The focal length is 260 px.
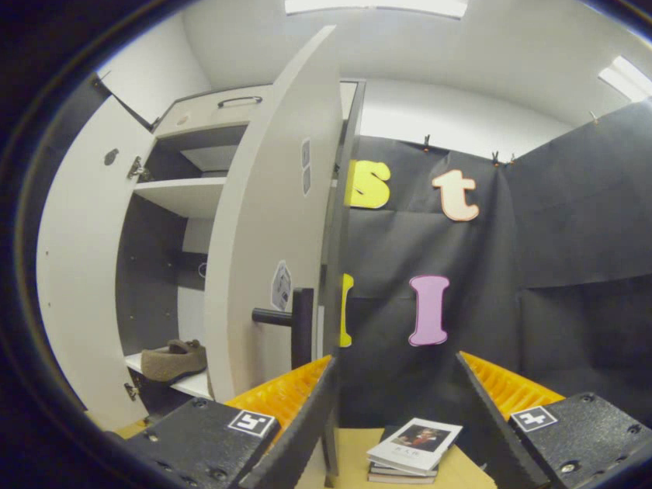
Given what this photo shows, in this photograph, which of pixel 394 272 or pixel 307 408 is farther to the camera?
pixel 394 272

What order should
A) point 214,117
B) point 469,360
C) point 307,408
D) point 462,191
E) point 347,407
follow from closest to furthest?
1. point 307,408
2. point 469,360
3. point 214,117
4. point 347,407
5. point 462,191

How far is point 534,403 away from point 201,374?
0.626 m

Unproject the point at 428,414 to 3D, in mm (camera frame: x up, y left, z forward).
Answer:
(-782, -361, 717)

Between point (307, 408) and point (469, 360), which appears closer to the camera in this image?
point (307, 408)

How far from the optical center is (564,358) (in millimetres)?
468

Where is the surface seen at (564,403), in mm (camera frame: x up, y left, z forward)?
(-69, -83, 39)

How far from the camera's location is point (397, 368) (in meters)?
0.795

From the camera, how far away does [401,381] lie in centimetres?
77.8

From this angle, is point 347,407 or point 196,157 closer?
point 196,157

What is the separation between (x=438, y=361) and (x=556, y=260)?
639 mm

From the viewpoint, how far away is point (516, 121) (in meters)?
1.123

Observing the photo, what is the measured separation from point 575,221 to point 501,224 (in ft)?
1.131

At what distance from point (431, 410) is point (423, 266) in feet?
2.253

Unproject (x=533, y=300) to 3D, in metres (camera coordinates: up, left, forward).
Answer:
(-0.240, -0.774, 0.675)

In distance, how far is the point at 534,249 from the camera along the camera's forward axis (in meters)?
0.722

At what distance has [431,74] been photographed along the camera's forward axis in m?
1.288

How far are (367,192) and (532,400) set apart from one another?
1.002 metres

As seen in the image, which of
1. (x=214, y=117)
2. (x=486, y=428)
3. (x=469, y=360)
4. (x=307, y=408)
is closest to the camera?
(x=486, y=428)

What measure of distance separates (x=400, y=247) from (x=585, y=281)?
72.2 cm

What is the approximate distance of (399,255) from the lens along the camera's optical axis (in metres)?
0.909

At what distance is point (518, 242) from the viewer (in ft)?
2.657

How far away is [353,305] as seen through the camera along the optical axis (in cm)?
87.7
